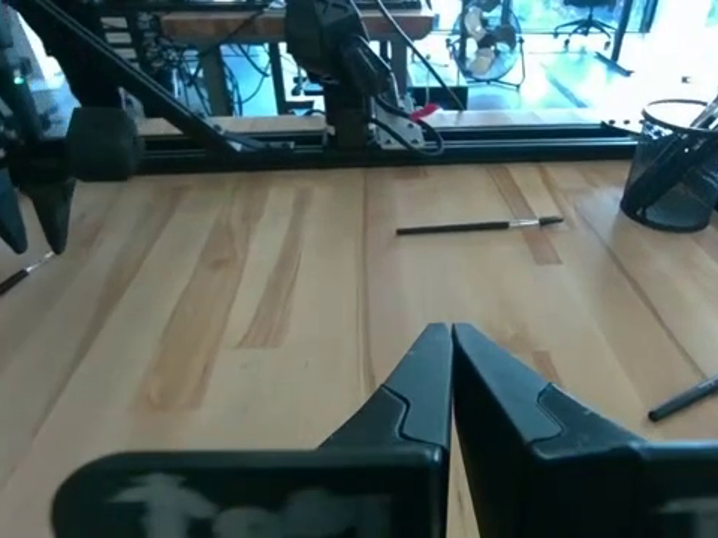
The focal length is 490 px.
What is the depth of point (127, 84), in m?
0.492
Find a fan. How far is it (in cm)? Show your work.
Location: (485, 50)
Edge pixels: (449, 41), (522, 41)
Apparent size = 522 - 449 = 73 px
Physical size ≈ 52.8 cm
Depth = focal length · physical size / apparent size = 490 · 52.8 / 73 = 354.4 cm
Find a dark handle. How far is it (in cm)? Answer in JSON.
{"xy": [708, 387], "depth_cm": 30.0}
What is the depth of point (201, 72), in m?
1.553
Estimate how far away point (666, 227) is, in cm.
45.5
